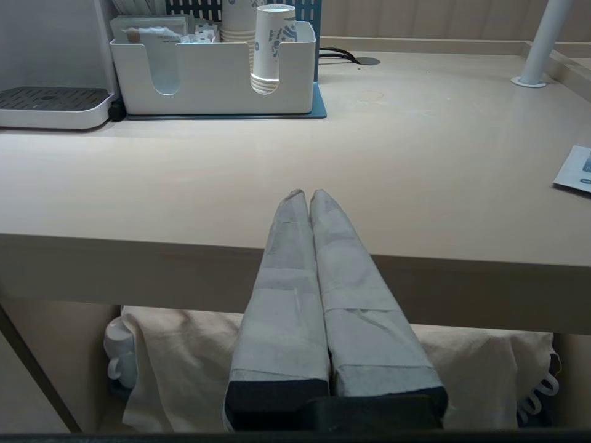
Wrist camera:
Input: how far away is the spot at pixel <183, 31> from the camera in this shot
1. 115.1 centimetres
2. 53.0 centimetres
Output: 2.
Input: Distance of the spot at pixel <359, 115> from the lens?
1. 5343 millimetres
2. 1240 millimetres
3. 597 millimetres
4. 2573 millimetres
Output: 3.
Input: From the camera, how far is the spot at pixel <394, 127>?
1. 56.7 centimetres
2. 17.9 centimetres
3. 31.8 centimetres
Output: 1.
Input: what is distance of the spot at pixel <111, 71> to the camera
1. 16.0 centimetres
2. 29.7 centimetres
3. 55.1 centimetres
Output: 3.
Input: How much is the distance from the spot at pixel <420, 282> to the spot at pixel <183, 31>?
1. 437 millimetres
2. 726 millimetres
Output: 1.
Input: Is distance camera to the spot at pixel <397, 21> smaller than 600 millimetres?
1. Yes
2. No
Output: 2.
